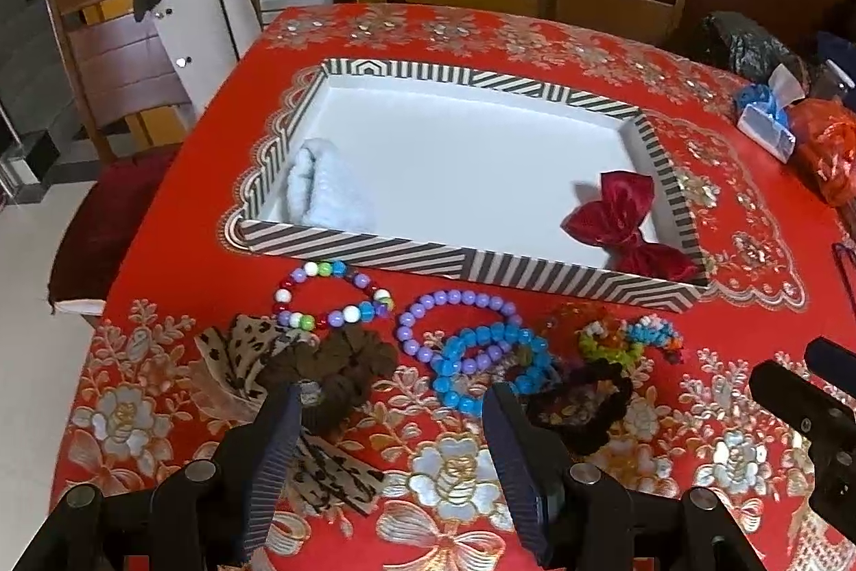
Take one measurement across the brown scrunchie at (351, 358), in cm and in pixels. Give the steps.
Real span ≈ 4.5 cm
Opposite edges: (306, 344), (362, 402)
Apparent span = √((362 - 306)² + (402 - 344)²) = 81 px
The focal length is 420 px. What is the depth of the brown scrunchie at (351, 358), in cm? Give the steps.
Distance = focal length × real span / apparent span = 420 × 4.5 / 81 = 23.3 cm
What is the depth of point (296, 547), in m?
0.19
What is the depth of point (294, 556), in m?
0.19
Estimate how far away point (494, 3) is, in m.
0.85
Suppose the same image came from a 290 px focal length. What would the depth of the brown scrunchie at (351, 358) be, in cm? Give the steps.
Distance = focal length × real span / apparent span = 290 × 4.5 / 81 = 16.1 cm
